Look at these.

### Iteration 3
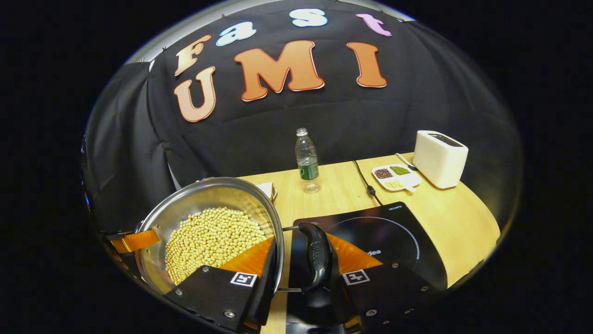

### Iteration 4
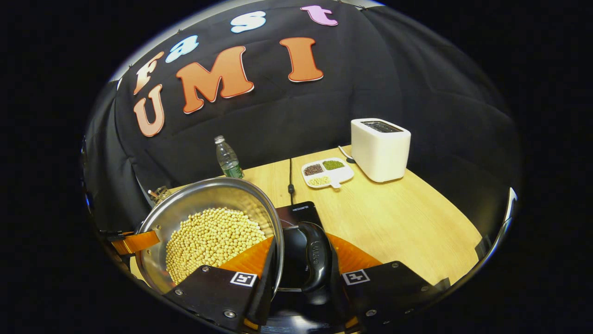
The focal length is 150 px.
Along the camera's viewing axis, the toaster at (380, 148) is 32.0 cm out.
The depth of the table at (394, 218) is 26.3 cm.
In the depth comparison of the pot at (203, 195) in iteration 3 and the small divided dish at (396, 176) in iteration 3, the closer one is the pot.
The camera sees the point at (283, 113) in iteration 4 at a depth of 61.1 cm.
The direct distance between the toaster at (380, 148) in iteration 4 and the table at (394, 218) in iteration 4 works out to 19.0 cm.
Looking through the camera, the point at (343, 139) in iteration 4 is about 73.8 cm away.
